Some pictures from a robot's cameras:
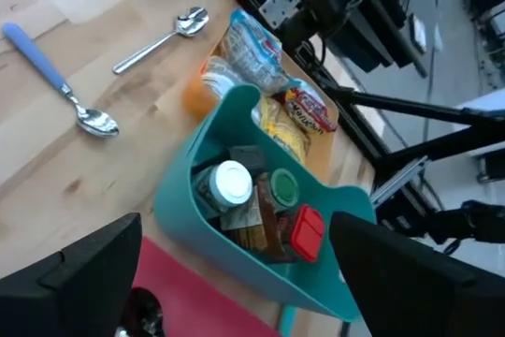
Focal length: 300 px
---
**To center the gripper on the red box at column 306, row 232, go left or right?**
right

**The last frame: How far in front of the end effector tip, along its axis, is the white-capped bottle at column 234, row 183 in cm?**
18.2 centimeters

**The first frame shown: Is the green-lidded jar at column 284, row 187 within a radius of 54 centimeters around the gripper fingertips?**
yep

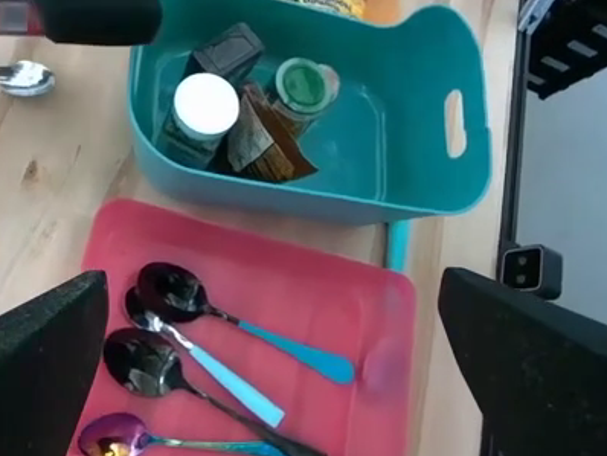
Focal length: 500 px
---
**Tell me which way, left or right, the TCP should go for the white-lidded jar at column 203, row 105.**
left

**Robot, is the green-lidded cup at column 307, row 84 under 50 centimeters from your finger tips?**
yep

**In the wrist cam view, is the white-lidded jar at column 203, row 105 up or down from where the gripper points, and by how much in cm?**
0.4 centimeters up

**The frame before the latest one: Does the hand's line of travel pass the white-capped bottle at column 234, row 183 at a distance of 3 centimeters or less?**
nope

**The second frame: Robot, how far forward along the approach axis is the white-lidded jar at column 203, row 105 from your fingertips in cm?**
23.5 centimeters

